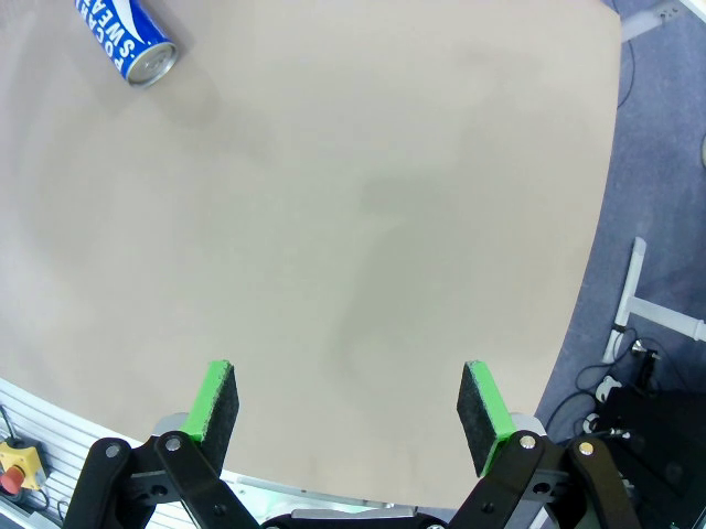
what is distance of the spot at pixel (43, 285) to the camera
323 mm.
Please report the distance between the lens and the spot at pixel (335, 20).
306 mm.
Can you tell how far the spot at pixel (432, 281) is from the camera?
346 mm.
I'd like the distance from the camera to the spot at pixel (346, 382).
355 mm.
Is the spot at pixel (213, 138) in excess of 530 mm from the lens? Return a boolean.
False
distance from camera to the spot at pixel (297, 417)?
357 mm.
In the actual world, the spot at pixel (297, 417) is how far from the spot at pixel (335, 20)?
366 mm.
